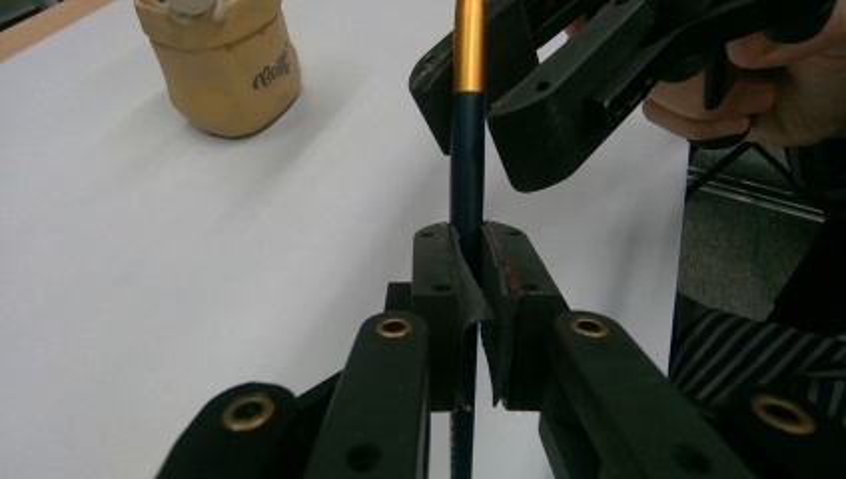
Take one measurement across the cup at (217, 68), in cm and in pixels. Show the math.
Real size ≈ 7.8 cm
Edges: (162, 68), (298, 68)
Size in the image = 298 - 162 = 136 px
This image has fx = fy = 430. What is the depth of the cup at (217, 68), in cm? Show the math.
Distance from the camera = focal length · real size / size in the image = 430 · 7.8 / 136 = 24.7 cm
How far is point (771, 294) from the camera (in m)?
0.884
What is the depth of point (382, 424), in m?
0.052
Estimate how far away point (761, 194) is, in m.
1.023
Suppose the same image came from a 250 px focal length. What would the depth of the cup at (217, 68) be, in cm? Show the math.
Distance from the camera = focal length · real size / size in the image = 250 · 7.8 / 136 = 14.3 cm
